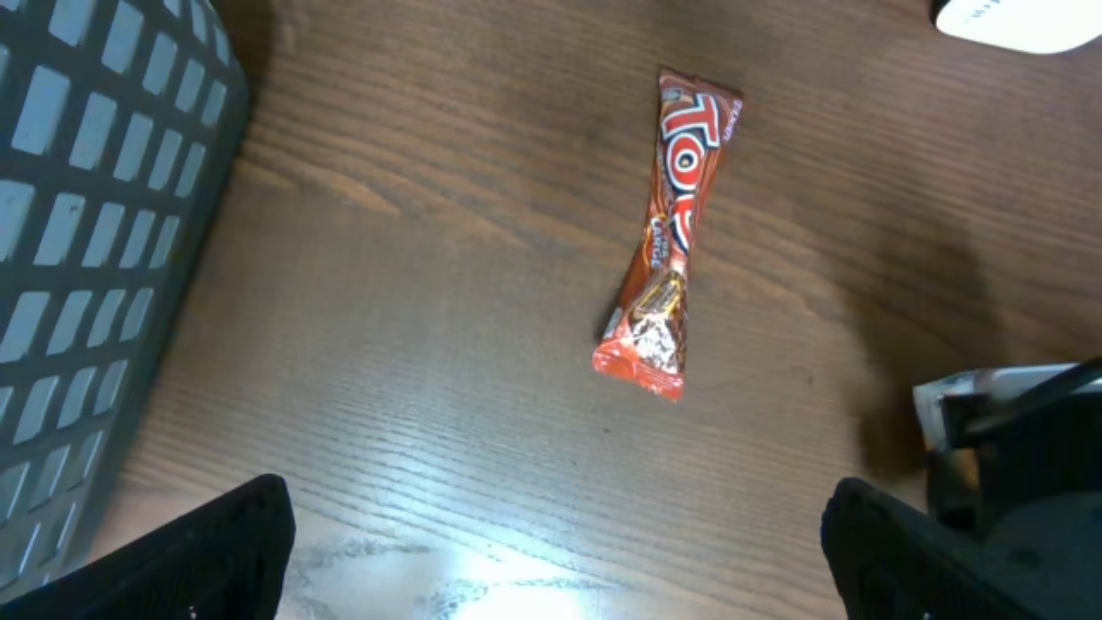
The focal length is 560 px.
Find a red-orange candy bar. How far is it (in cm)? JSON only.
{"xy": [641, 350], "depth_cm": 30.3}
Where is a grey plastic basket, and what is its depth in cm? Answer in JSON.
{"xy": [124, 93], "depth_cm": 20.2}
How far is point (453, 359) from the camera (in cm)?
32.3
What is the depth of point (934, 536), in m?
0.070
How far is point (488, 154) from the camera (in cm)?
32.2
